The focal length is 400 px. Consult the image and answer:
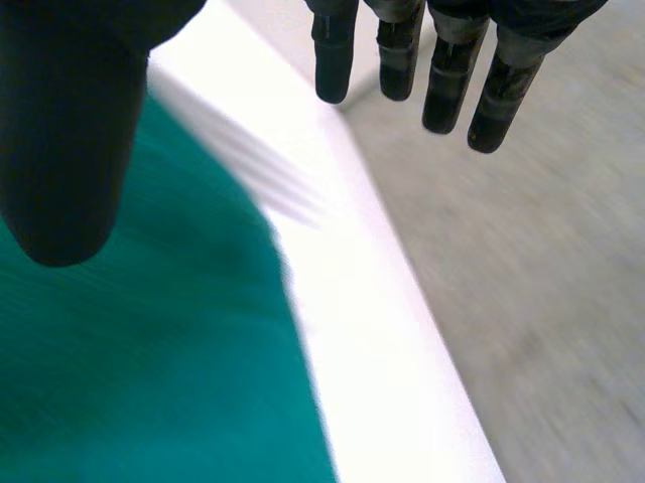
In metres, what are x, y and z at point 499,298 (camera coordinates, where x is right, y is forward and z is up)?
(0.262, 0.575, -0.088)

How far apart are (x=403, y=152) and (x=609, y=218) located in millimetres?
346

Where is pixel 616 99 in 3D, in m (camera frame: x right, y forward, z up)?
(0.425, 0.561, 0.199)

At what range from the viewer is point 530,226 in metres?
0.578

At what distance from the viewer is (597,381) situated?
1.580 ft

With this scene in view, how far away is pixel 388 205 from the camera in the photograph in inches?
28.84

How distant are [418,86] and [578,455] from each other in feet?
2.106

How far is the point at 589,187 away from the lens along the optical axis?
0.549 m

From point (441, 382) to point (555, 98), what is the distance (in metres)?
0.467

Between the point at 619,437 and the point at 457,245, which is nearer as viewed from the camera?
the point at 619,437

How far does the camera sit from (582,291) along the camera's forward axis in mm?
519

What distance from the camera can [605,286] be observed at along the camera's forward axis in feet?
1.656

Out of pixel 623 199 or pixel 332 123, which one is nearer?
pixel 623 199

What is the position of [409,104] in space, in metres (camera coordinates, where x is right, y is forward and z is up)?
(0.176, 0.771, 0.261)

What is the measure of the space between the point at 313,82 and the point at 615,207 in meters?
0.557

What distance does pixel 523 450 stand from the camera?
50.5cm

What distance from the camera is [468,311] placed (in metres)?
0.595

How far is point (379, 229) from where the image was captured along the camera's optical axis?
63.8 cm

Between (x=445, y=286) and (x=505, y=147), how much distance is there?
0.800 ft

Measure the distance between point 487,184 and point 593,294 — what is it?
22.0 centimetres
